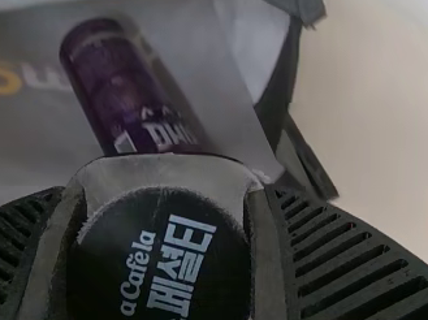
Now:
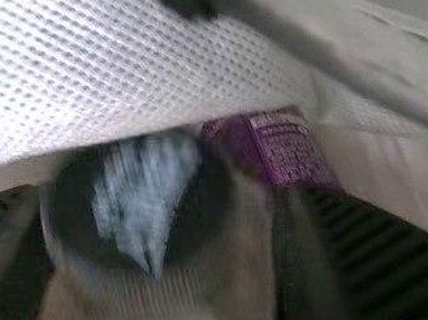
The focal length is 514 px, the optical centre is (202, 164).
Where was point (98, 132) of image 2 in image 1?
out of view
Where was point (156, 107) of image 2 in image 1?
out of view
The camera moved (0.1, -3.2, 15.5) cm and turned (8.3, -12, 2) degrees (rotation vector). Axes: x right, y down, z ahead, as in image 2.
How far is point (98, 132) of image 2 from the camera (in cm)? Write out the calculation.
Same point in image 1: out of view, so can't triangulate
Depth by eye ≈ 7.5 cm
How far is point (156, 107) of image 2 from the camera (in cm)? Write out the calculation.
Same point in image 1: out of view, so can't triangulate
Depth by eye ≈ 7.4 cm
